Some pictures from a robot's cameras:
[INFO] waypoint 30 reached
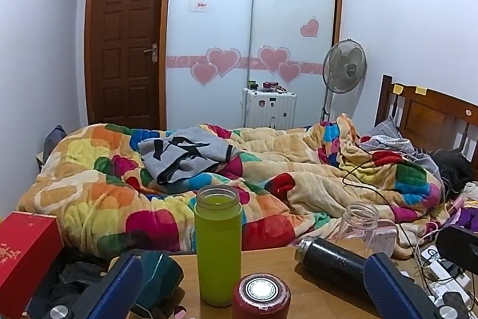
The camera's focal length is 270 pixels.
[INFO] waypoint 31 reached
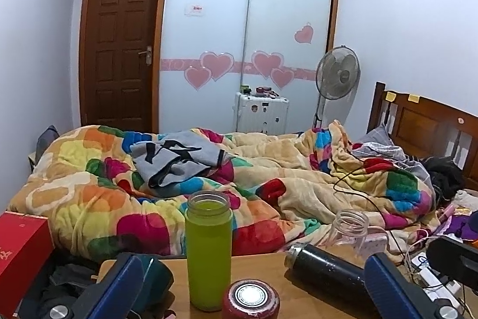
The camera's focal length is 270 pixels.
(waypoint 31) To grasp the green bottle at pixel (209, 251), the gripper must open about 0.06 m.
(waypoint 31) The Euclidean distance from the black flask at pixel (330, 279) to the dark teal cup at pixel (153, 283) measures 0.28 m.
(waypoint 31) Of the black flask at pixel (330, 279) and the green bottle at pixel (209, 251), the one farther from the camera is the black flask.
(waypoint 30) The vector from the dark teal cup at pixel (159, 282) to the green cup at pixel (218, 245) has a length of 0.11 m.
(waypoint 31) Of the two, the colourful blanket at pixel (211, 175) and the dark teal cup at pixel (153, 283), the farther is the colourful blanket.
